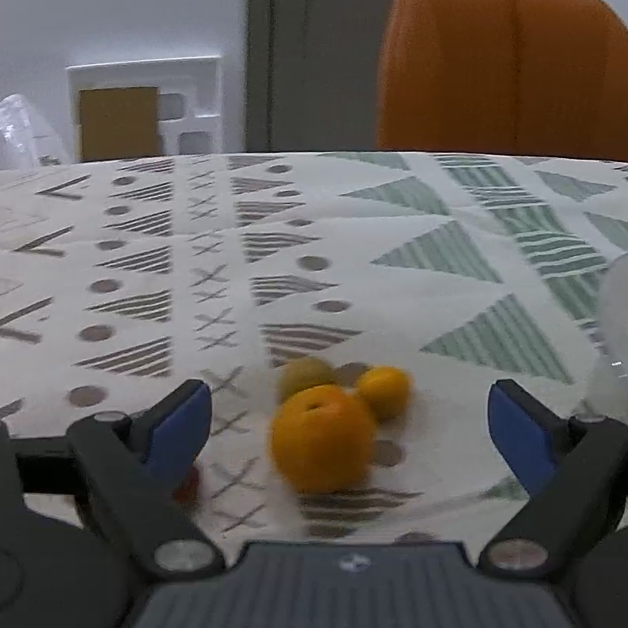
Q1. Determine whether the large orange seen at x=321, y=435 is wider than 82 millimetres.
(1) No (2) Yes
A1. 1

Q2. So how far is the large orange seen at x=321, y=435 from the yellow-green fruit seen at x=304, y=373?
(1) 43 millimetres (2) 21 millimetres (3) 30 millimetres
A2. 1

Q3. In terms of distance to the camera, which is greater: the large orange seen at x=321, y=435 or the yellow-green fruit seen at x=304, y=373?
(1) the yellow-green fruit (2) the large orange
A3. 1

